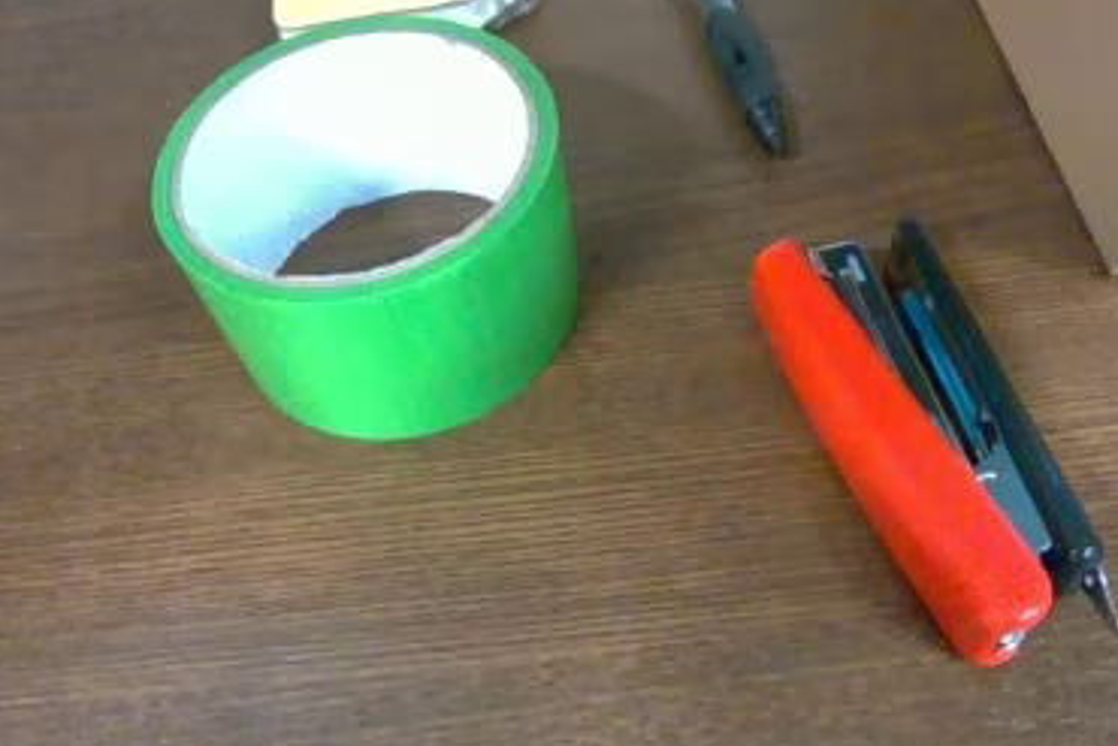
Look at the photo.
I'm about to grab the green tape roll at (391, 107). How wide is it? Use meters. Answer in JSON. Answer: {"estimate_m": 0.080}
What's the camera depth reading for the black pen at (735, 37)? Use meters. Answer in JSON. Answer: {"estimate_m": 0.282}
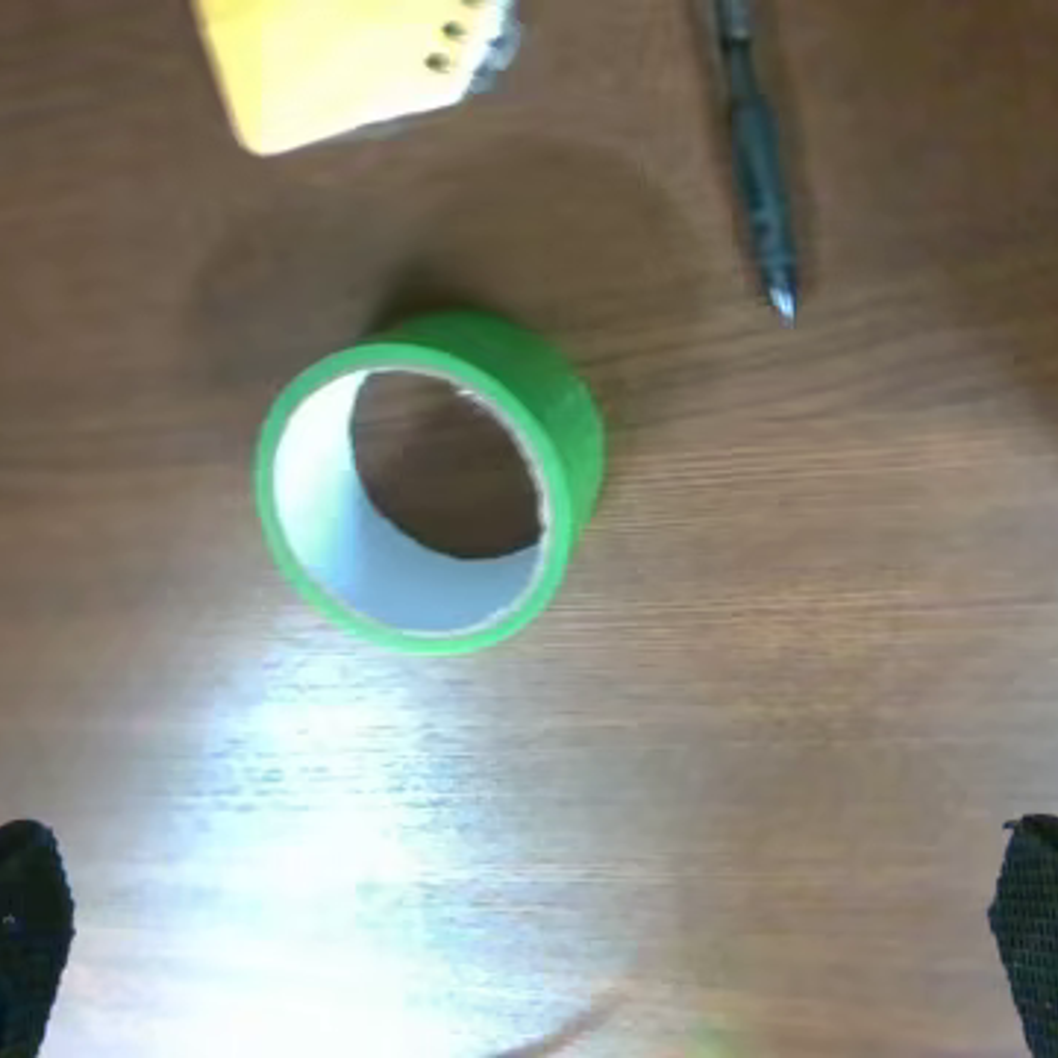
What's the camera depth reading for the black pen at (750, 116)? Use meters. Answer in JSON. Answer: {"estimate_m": 0.239}
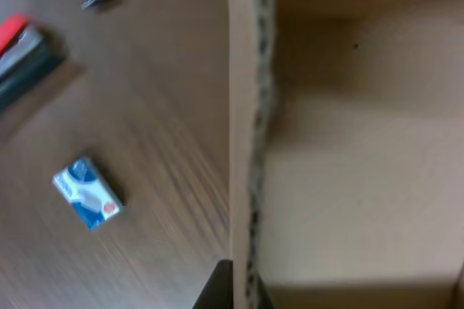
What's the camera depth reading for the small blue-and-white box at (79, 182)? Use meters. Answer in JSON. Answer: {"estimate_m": 0.239}
